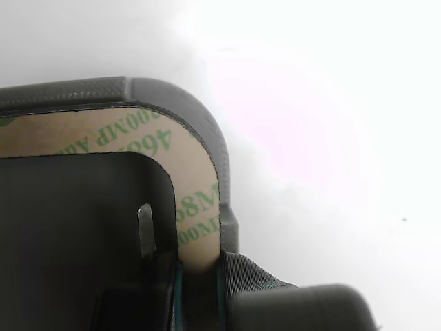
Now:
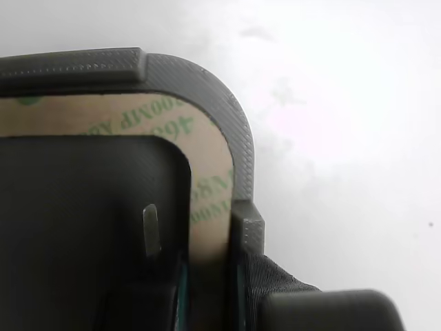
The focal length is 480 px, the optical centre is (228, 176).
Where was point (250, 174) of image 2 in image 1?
[227, 181]
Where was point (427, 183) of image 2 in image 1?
[403, 182]
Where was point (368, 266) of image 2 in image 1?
[349, 261]
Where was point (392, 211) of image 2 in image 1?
[370, 209]
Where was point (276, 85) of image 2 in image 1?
[255, 96]
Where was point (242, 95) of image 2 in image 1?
[223, 106]
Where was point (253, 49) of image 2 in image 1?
[232, 63]
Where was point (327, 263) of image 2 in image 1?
[309, 260]
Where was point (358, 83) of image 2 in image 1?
[333, 90]
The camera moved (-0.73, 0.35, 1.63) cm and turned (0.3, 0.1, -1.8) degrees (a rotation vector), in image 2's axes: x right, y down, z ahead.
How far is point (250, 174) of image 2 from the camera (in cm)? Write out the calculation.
Match in image 1: (227, 181)
Lens distortion: small
With the camera's turn undone = (227, 181) rotated by (-0.3, -0.1, 1.8) degrees = (226, 183)
Parallax in x = 226 − 250 = -24 px
Pixels from centre = 226 − 228 = -2 px
Depth = (focal length × move right − pixels from centre × move ahead) / parallax = (480 × (-0.73) − (-2) × 1.63) / (-24) = (-350.4 − (-3.26)) / (-24) = -347.14 / (-24) = 14.5 cm
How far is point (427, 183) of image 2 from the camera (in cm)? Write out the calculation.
Match in image 1: (403, 182)
Lens distortion: too large to triangulate
Estimated depth ≈ 20.8 cm
